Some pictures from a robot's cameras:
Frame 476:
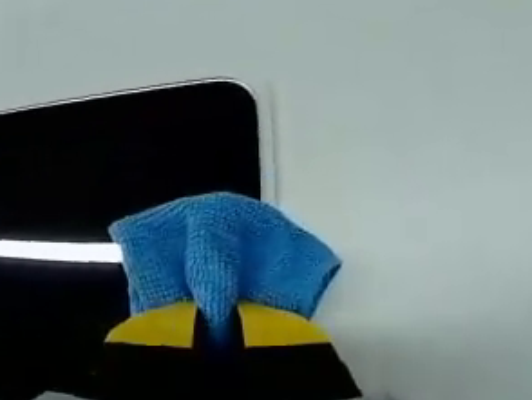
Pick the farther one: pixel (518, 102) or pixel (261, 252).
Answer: pixel (518, 102)
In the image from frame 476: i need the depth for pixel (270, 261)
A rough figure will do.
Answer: 12 cm
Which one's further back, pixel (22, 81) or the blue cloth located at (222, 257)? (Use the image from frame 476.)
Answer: pixel (22, 81)
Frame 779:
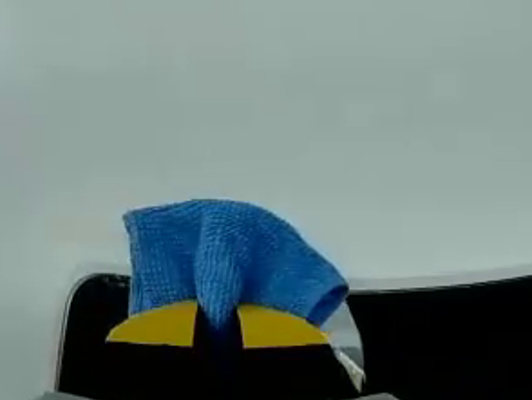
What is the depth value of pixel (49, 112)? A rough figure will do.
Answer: 18 cm
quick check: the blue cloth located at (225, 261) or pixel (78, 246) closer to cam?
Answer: the blue cloth located at (225, 261)
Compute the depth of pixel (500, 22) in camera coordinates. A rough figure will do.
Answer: 18 cm
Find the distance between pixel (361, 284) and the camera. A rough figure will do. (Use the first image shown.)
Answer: 15 cm
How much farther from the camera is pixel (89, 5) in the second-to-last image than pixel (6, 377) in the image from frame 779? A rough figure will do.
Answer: 6 cm
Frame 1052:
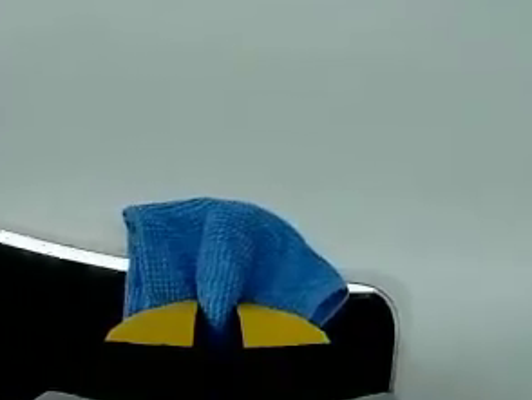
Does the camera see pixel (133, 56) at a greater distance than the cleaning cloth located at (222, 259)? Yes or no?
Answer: yes
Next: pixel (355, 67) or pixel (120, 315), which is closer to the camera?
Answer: pixel (120, 315)
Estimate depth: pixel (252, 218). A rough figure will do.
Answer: 12 cm
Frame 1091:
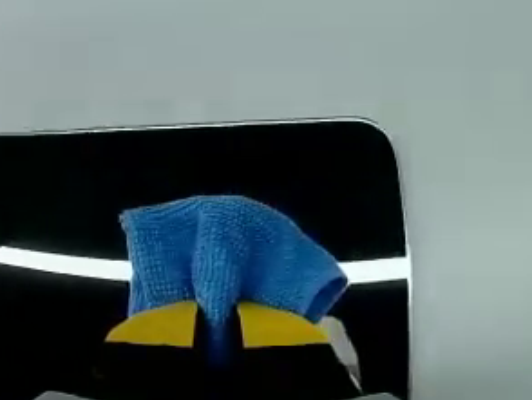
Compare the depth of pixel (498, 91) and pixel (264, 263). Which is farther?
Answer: pixel (498, 91)
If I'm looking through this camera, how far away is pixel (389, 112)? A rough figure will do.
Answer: 17 cm
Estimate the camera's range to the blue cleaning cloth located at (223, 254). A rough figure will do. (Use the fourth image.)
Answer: 11 cm
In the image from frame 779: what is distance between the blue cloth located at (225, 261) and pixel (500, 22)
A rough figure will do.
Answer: 20 cm
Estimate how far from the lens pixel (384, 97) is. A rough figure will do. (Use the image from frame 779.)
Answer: 17 cm
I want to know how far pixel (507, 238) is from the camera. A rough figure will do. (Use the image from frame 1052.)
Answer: 15 cm
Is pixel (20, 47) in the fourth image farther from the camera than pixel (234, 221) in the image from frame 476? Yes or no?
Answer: yes
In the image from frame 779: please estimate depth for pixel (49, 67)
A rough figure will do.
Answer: 19 cm
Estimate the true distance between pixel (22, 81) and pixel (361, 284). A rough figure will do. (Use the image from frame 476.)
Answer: 21 cm
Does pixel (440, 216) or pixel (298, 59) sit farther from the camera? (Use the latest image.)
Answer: pixel (298, 59)
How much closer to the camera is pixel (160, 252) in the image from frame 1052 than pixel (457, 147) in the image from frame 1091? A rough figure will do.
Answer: 5 cm
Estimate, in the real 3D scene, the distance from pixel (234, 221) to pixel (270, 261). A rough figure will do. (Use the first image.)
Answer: 2 cm
